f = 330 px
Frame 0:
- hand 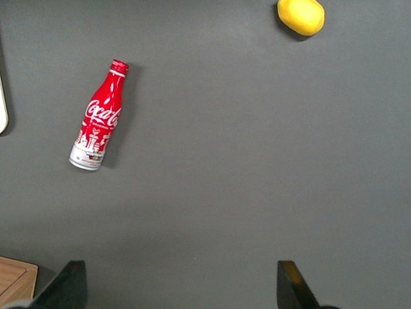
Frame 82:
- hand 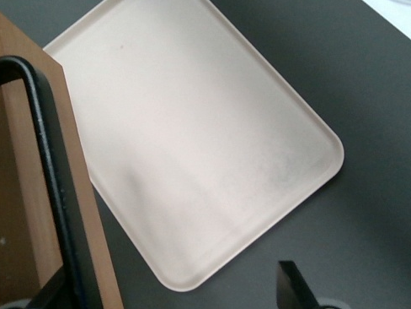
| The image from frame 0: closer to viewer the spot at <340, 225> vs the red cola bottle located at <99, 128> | red cola bottle located at <99, 128> |
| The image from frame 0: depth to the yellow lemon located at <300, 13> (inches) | 20.5 |
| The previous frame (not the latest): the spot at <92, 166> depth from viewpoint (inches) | 22.4 |
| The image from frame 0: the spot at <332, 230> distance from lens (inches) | 25.0 |
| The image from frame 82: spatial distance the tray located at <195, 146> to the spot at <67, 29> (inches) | 10.0 |
